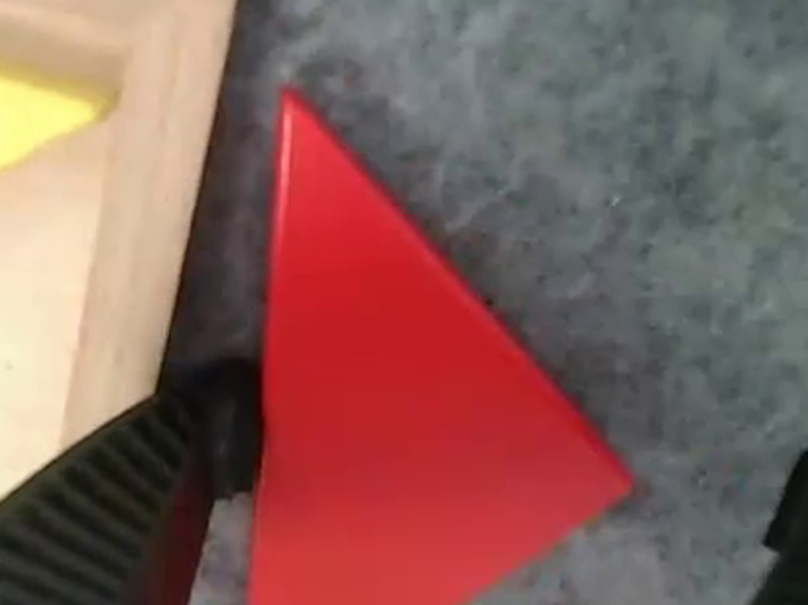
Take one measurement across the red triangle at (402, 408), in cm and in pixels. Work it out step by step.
Real size ≈ 4.1 cm
Edges: (262, 400), (586, 420)
Size in pixels = √((586 - 262)² + (420 - 400)²) = 325 px
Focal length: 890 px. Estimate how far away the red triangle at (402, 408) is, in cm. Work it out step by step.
Depth = focal length × real size / size in pixels = 890 × 4.1 / 325 = 11.2 cm
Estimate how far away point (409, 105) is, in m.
0.104
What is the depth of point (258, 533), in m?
0.120
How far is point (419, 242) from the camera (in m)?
0.104
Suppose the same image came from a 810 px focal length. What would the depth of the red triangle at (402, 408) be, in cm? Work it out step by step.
Depth = focal length × real size / size in pixels = 810 × 4.1 / 325 = 10.2 cm
